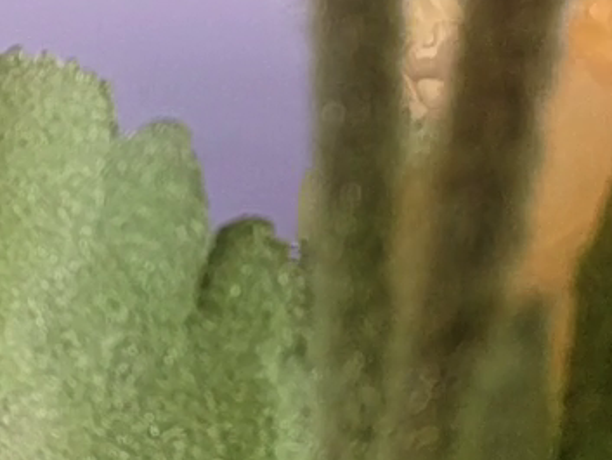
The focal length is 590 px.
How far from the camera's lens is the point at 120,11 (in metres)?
0.525

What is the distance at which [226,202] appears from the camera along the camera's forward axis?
664mm

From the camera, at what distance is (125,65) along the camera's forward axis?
0.564 metres

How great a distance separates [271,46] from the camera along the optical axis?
533 millimetres

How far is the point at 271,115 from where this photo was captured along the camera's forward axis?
0.582 meters

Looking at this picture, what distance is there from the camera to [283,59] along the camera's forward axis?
1.773 ft

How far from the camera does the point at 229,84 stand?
1.858 ft

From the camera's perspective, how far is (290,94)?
564 mm

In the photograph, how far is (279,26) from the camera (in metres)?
0.519
